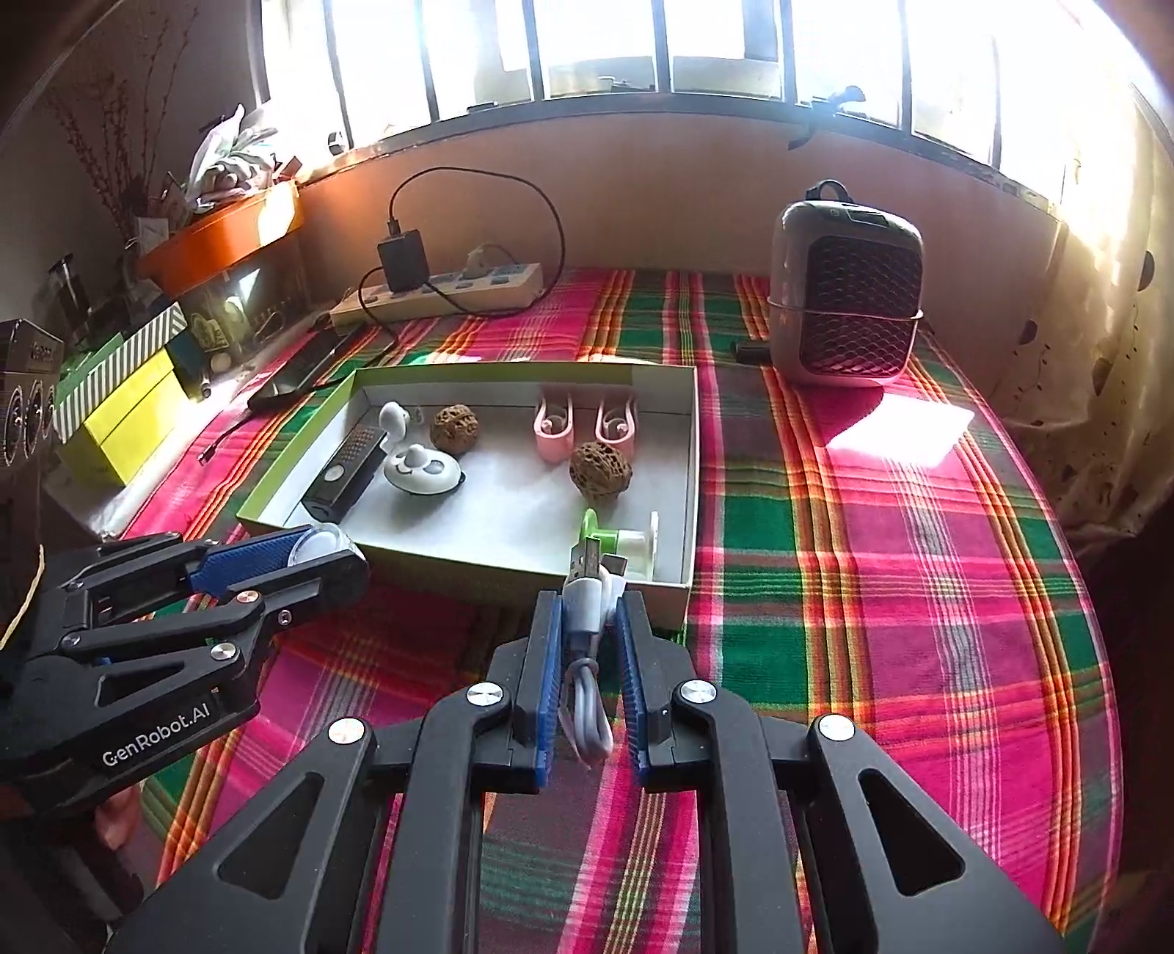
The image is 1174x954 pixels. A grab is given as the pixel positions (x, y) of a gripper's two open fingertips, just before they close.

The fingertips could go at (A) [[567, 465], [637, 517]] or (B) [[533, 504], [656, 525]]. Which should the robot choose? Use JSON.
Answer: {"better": "A", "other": "slips"}

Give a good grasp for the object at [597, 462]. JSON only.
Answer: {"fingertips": [[551, 492], [652, 484]]}

